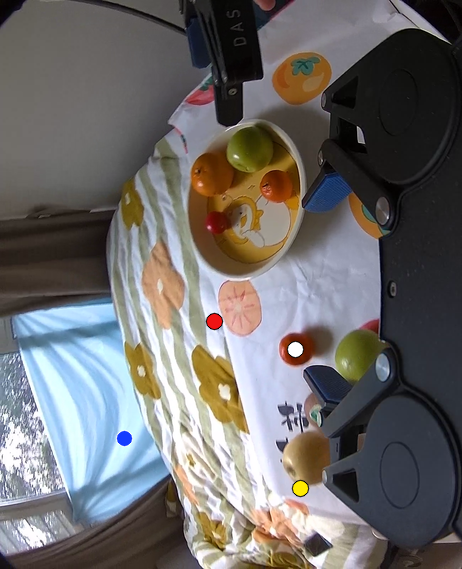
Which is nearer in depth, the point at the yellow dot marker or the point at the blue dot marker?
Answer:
That's the point at the yellow dot marker.
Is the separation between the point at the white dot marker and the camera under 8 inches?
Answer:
No
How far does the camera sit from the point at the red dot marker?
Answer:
I'd estimate 27.3 inches.
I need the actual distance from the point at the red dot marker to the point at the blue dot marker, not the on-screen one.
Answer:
Around 46.9 inches.
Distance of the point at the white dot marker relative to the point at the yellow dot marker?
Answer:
9.9 inches
